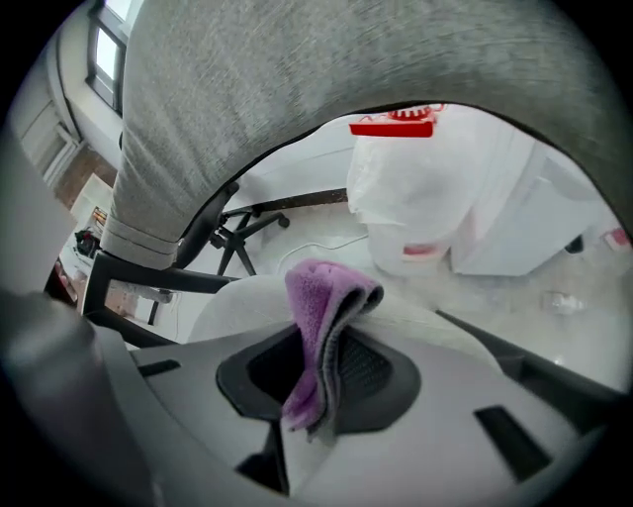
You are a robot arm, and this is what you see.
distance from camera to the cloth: 85 mm
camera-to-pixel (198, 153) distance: 118 mm
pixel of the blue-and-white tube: No blue-and-white tube in this image
